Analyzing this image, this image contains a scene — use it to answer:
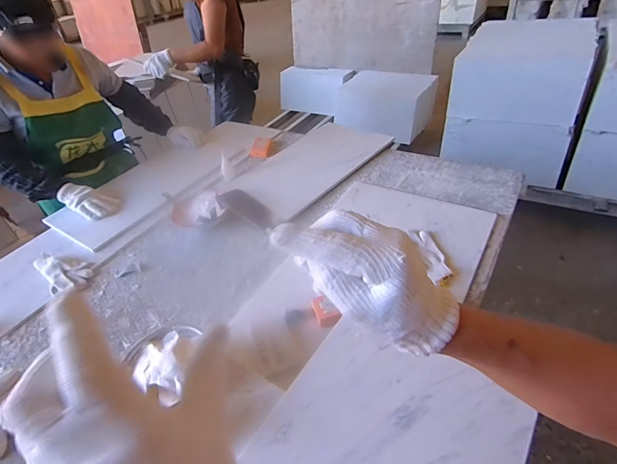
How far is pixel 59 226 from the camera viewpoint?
1074 mm

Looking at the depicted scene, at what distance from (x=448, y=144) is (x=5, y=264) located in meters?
2.09

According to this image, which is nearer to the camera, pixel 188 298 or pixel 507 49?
pixel 188 298

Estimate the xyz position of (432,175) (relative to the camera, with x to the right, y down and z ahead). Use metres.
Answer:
(0.375, -0.171, 1.106)

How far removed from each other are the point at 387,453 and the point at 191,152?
120.1cm

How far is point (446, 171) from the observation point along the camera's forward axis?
3.668 ft

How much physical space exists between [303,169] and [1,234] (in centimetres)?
169.0

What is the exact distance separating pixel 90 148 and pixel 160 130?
298mm

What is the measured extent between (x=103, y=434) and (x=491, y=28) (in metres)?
2.58

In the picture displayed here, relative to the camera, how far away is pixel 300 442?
19.33 inches

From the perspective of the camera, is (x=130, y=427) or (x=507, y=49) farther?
(x=507, y=49)

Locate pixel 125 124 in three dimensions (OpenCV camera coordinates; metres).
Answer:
(-0.742, -0.436, 1.480)

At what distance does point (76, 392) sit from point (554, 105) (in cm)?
223.6

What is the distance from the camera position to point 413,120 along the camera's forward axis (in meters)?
2.46

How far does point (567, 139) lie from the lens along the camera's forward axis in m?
1.84

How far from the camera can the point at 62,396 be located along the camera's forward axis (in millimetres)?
181

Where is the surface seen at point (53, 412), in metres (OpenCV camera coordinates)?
(-0.125, 0.089, 0.179)

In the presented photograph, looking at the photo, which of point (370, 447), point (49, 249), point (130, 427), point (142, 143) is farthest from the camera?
point (142, 143)

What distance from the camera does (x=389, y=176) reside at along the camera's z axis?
44.39 inches

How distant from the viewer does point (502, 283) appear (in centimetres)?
174.6

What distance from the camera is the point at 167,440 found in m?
0.19

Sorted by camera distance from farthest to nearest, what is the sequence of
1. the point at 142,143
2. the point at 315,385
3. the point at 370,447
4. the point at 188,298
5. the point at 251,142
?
the point at 142,143
the point at 251,142
the point at 188,298
the point at 315,385
the point at 370,447
